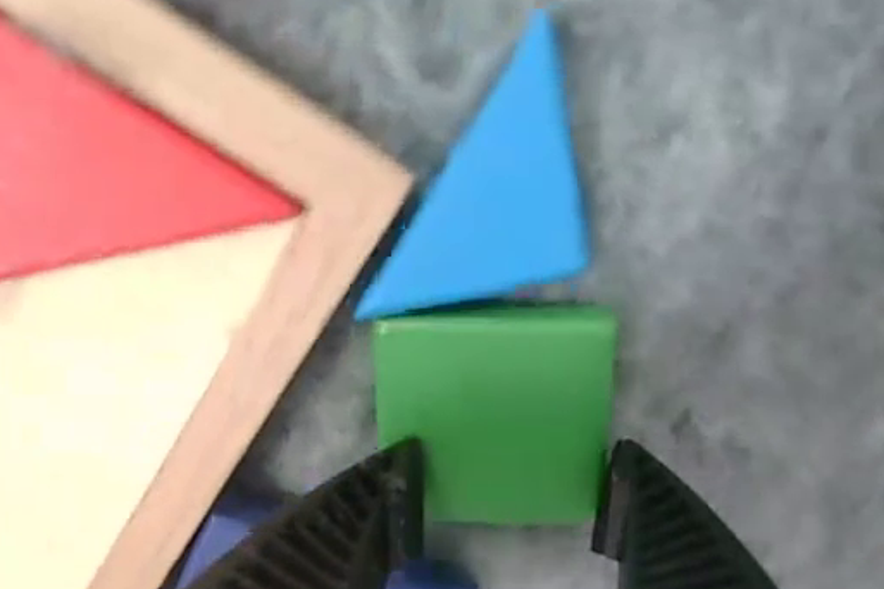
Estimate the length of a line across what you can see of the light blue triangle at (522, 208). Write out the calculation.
Physical size ≈ 2.4 cm
Edge pixels: (445, 161), (588, 248)
Apparent size = sqrt((588 - 445)^2 + (248 - 161)^2) = 167 px
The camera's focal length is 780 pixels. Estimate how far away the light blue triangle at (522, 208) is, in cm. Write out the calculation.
Depth = focal length * physical size / apparent size = 780 * 2.4 / 167 = 11.2 cm
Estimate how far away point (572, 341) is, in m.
0.115
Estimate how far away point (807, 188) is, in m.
0.118
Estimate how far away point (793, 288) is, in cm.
12.4
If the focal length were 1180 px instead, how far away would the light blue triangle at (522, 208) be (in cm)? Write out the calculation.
Depth = focal length * physical size / apparent size = 1180 * 2.4 / 167 = 17.0 cm
